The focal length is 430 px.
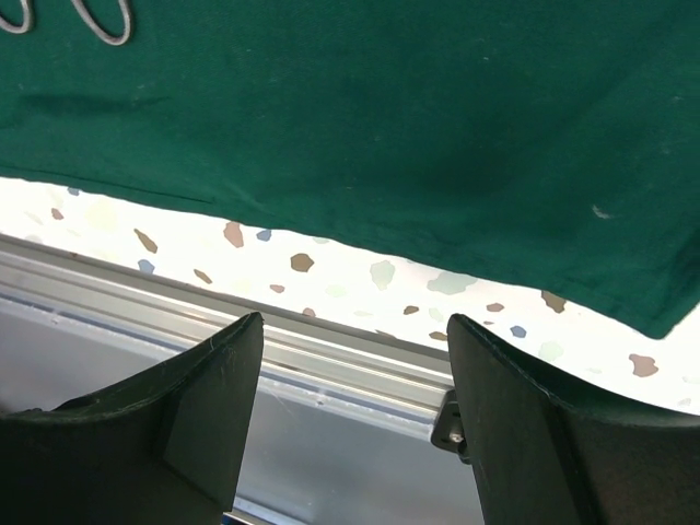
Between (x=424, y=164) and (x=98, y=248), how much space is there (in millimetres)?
231

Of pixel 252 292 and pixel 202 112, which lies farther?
pixel 252 292

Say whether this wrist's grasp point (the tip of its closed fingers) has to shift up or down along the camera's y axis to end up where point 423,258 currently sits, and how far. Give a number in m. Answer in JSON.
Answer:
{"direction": "up", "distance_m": 0.023}

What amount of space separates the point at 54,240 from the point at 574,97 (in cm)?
32.0

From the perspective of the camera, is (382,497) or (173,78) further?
(382,497)

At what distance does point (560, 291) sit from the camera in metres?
0.184

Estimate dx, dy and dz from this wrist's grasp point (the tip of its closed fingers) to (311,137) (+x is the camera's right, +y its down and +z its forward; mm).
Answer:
(-18, -70, 22)

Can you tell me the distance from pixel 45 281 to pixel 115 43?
24.6cm

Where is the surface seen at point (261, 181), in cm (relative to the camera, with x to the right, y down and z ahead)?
(-4.3, -3.9, 19.1)

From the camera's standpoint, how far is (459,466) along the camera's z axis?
34.1 cm

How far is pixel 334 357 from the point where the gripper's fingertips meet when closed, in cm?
14.6

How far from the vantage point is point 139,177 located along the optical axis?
0.694 feet

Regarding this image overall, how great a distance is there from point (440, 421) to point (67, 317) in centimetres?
31.9

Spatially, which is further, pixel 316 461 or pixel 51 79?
pixel 316 461

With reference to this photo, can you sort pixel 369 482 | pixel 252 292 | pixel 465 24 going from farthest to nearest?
pixel 369 482, pixel 252 292, pixel 465 24

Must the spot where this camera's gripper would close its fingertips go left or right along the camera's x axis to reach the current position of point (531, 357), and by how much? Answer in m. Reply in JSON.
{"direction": "right", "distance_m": 0.042}

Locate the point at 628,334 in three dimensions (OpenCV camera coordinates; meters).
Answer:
(0.127, 0.031, 0.201)

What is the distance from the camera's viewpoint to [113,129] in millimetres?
195

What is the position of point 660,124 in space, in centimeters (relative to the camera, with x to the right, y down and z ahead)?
(9.4, -4.5, 13.2)

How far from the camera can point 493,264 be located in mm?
187

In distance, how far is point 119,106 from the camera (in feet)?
0.612

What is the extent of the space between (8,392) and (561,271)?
2.320ft

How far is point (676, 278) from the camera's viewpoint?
0.158 m

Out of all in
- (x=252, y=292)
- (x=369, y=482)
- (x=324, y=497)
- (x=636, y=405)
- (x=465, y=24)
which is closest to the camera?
(x=636, y=405)

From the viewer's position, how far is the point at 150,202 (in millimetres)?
228

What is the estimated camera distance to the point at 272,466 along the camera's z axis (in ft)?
1.529

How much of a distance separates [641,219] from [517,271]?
5.0cm
